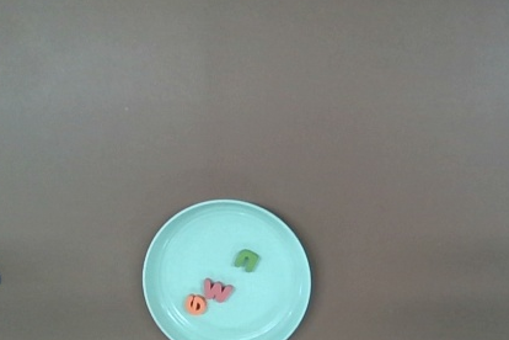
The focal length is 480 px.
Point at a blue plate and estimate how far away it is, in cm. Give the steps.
Location: (196, 246)
Edges: (143, 280), (310, 280)
Apparent span = 310 − 143 = 167 px
Physical span ≈ 19.8 cm
Depth = focal length × physical span / apparent span = 480 × 19.8 / 167 = 56.9 cm
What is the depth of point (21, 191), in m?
0.578
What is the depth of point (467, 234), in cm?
56.5
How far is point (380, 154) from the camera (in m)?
0.554
